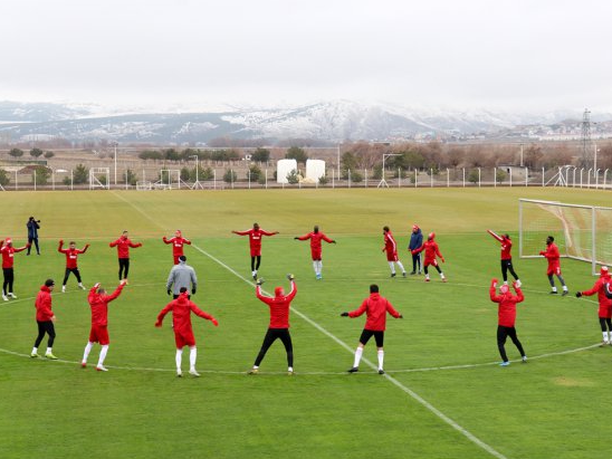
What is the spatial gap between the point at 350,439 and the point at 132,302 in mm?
16665

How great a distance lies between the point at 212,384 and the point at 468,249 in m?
30.1

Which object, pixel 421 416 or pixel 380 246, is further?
pixel 380 246

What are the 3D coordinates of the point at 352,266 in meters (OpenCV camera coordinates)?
(2.08, 1.66, 40.99)

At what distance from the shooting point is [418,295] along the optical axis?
3228 cm

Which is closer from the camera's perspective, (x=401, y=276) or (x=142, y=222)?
(x=401, y=276)

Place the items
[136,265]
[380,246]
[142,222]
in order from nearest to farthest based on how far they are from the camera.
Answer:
[136,265]
[380,246]
[142,222]

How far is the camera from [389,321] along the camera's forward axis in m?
27.3

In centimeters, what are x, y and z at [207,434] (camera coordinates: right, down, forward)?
(-178, 370, 1646)

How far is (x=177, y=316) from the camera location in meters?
20.2

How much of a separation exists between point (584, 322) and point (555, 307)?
264cm

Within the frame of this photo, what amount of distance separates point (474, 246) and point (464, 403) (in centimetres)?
3183

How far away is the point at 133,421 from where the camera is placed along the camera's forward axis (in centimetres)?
1722

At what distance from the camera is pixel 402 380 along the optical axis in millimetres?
20221

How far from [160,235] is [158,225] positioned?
23.8 ft

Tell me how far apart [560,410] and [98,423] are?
8.89 metres

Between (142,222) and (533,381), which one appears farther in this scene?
(142,222)

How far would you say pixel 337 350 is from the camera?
921 inches

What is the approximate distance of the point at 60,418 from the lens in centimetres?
1744

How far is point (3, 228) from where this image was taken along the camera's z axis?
6208 centimetres

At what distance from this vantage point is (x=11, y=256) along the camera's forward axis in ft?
103

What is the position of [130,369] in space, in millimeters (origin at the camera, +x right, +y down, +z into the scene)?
(-4105, 3259, 21352)

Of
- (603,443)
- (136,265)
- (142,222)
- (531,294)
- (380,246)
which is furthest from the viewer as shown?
(142,222)
